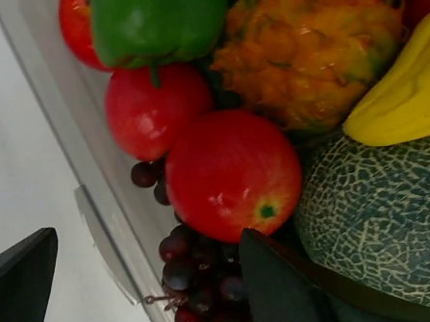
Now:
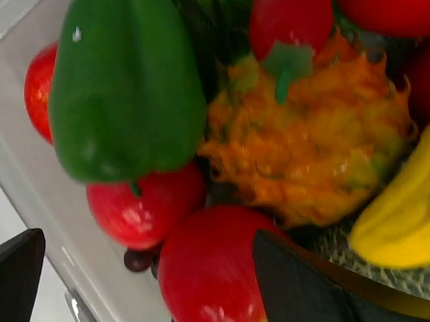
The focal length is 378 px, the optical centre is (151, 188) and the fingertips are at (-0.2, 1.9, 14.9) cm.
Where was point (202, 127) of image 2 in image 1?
[220, 30]
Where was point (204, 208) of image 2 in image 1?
[212, 112]
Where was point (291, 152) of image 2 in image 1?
[299, 43]
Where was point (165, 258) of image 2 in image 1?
[174, 154]
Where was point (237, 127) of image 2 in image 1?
[252, 26]
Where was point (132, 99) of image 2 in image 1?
out of view
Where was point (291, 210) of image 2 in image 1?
[293, 108]
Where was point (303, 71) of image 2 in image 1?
out of view
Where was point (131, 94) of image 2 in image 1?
out of view
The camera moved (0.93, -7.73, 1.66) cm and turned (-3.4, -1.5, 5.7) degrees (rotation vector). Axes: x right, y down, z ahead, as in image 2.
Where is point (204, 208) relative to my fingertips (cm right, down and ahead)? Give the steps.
Match in image 1: (212, 112)
Lens distortion: small
With the camera's turn undone = (212, 112) rotated by (3.4, 1.5, -5.7) degrees = (214, 82)
Shift in y = 82 − 208 = -126 px
Pixels from centre = 82 − 188 = -106 px
Depth = (focal length × move down − pixels from centre × move ahead) ÷ shift = (378 × (-7.73) − (-106) × 1.66) ÷ (-126) = (-2921.94 − (-175.96)) ÷ (-126) = -2745.98 ÷ (-126) = 21.8 cm
Right of the camera = (x − centre x) × depth ÷ focal length = (204 − 151) × 21.8 ÷ 378 = 3.1 cm
Down from the camera = (y − centre y) × depth ÷ focal length = (208 − 188) × 21.8 ÷ 378 = 1.2 cm
Offset = (right, down, depth) − fingertips = (3.1, 1.2, 21.8) − (-0.2, 1.9, 14.9) = (3.3, -0.7, 6.9) cm
Would closing now pinch that exact spot? no
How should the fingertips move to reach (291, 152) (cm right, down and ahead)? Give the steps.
Match in image 1: (299, 43)
Lens distortion: small
With the camera's turn undone = (299, 43) rotated by (3.4, 1.5, -5.7) degrees = (298, 0)
Shift in y = 0 − 152 = -152 px
Pixels from centre = 0 − 188 = -188 px
Depth = (focal length × move down − pixels from centre × move ahead) ÷ shift = (378 × (-7.73) − (-188) × 1.66) ÷ (-152) = (-2921.94 − (-312.08)) ÷ (-152) = -2609.86 ÷ (-152) = 17.2 cm
Right of the camera = (x − centre x) × depth ÷ focal length = (291 − 151) × 17.2 ÷ 378 = 6.4 cm
Down from the camera = (y − centre y) × depth ÷ focal length = (152 − 188) × 17.2 ÷ 378 = -1.6 cm
Offset = (right, down, depth) − fingertips = (6.4, -1.6, 17.2) − (-0.2, 1.9, 14.9) = (6.6, -3.5, 2.3) cm
Would closing now pinch that exact spot? no
